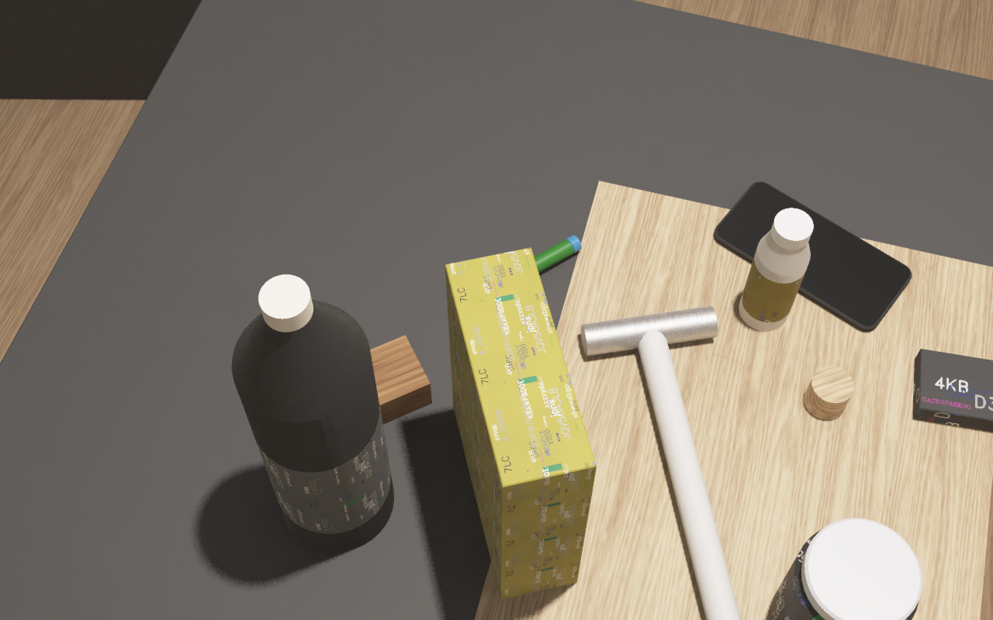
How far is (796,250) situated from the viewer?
102.0 centimetres

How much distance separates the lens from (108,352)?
3.625 ft

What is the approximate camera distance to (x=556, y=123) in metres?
1.227

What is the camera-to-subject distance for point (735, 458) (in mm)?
1056

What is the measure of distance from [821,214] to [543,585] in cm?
42.9

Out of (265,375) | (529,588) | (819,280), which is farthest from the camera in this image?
(819,280)

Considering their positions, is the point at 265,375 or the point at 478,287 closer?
the point at 265,375

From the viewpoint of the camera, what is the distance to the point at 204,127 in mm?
1224

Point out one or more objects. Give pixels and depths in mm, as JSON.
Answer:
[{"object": "box", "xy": [518, 422], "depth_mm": 828}, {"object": "phone", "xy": [835, 262], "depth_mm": 1139}]

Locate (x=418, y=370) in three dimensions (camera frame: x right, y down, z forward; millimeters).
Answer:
(-62, 49, 1056)

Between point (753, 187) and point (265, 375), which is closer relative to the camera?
point (265, 375)

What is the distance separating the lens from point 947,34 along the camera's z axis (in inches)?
92.04

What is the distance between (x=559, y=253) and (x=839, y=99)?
324 mm

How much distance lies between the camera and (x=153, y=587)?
1.003 meters

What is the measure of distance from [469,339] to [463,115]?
1.393 feet

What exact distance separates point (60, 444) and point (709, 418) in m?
0.524

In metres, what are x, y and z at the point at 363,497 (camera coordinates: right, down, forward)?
(-0.096, 0.135, 0.949)

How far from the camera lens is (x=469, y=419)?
943 millimetres
